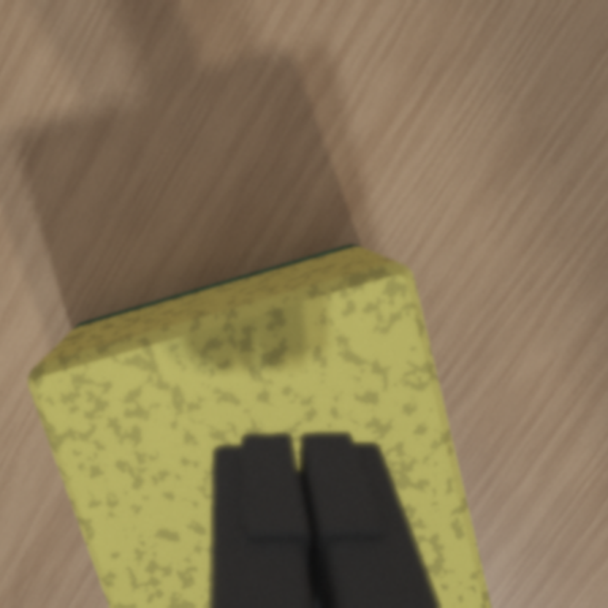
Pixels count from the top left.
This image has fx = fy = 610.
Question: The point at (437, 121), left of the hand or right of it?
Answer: Right, I think.

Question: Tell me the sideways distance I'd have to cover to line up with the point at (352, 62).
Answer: About 1.8 centimeters right.

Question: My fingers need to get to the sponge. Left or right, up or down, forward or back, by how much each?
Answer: 0.9 centimeters left, 0.5 centimeters up and 2.0 centimeters forward, gripper frame.

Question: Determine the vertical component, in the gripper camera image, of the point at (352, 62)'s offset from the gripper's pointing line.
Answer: I'd say 5.6 centimeters up.

